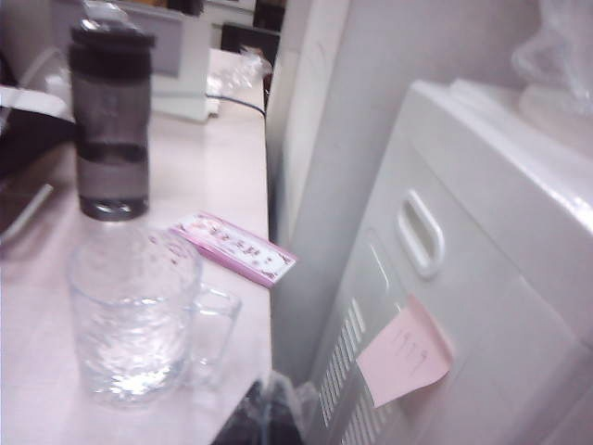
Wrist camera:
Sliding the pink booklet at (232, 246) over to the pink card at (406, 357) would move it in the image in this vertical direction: down.
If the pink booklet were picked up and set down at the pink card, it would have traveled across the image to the right.
